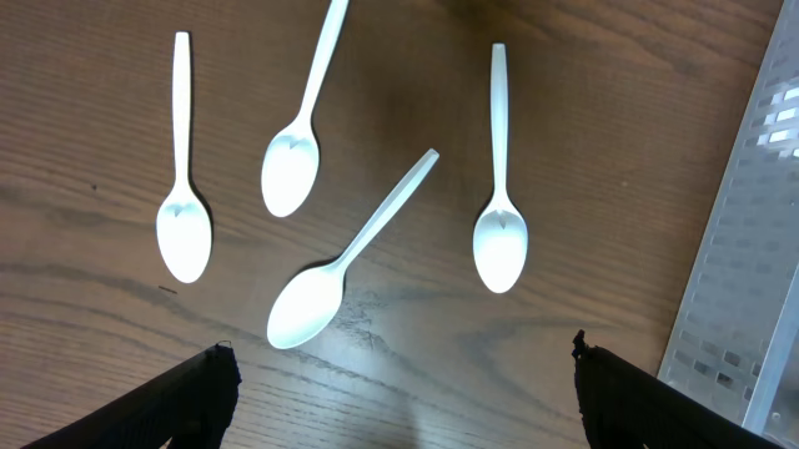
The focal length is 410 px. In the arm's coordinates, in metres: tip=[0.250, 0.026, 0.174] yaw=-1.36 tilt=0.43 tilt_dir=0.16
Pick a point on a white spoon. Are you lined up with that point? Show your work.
White spoon: at (501, 228)
Where the gripper would land: (394, 266)
Error right in the picture ≈ 0.073 m
Error up in the picture ≈ 0.027 m
Picture right, in the arm's axes = (cos(yaw), sin(yaw)) = (cos(-1.36), sin(-1.36)) = (0.209, -0.978)
Picture up, in the arm's axes = (-sin(yaw), cos(yaw)) = (0.978, 0.209)
Move = error right · picture right + error up · picture up = 0.073 · (0.209, -0.978) + 0.027 · (0.978, 0.209) = (0.042, -0.066) m
New position = tip + move = (0.250, 0.026) + (0.042, -0.066) = (0.292, -0.040) m
Length of the move = √(0.042² + (-0.066)²) = 0.078 m
Lined up (within 0.02 m)? 0.078 ≥ 0.02, so no
